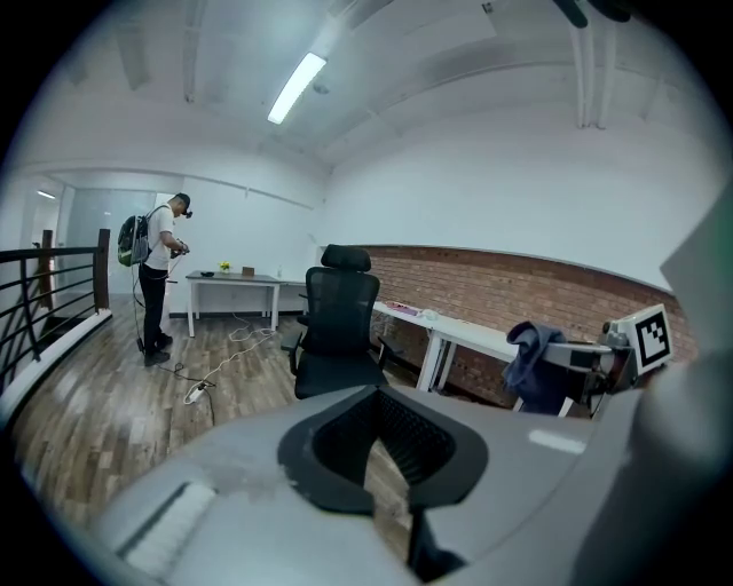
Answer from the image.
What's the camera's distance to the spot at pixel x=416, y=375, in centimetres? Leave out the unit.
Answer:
183.7
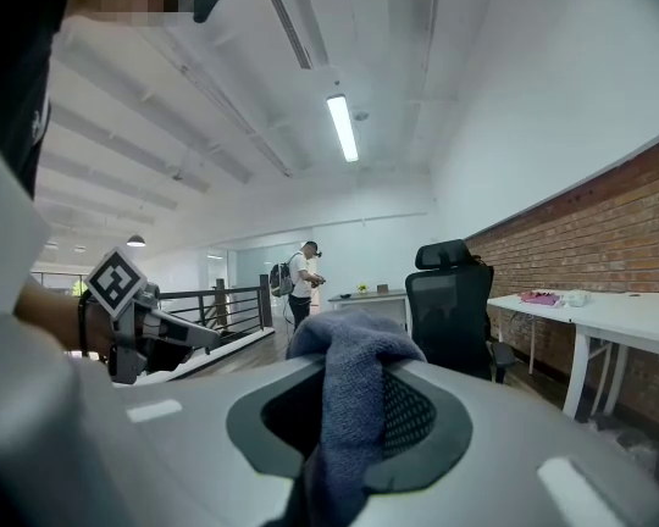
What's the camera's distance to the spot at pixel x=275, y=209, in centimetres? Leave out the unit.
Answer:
395.9
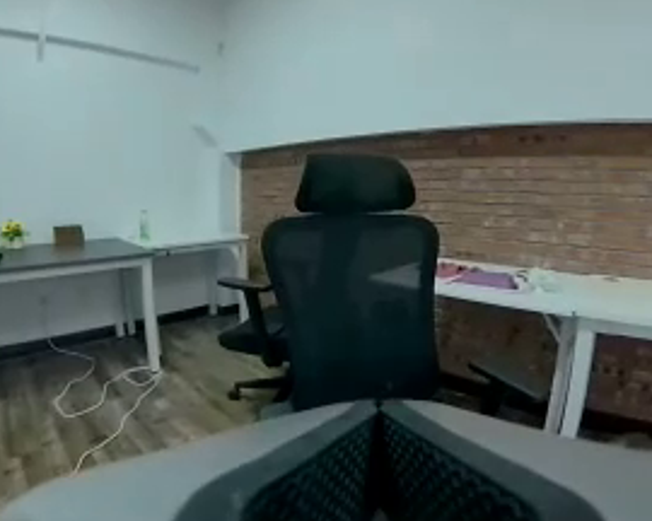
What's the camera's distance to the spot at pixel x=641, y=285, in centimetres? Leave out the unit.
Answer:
113.8
